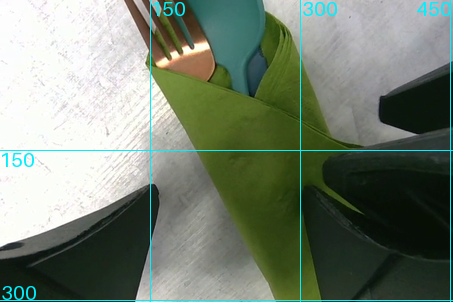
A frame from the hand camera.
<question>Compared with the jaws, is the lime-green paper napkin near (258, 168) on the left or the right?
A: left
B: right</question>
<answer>B: right</answer>
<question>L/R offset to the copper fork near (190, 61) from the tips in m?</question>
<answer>Left 0.019m.</answer>
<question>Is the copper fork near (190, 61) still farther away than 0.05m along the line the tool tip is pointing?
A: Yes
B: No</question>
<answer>B: No</answer>
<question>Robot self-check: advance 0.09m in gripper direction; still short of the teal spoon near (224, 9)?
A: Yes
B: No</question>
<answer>B: No</answer>
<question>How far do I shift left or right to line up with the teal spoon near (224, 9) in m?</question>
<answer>Left 0.003m.</answer>
